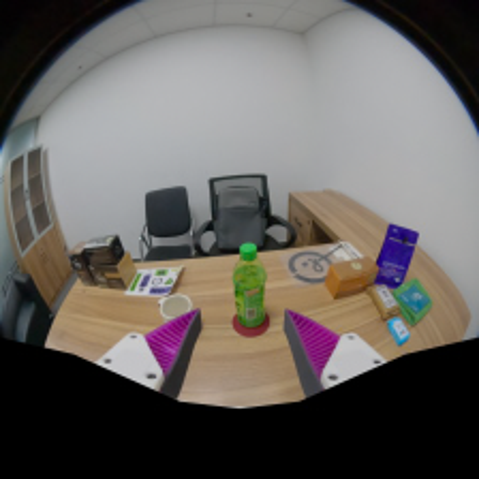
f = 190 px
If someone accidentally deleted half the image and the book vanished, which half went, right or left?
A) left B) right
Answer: A
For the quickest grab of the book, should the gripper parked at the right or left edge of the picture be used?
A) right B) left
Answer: B
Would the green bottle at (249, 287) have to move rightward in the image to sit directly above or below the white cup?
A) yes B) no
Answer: B
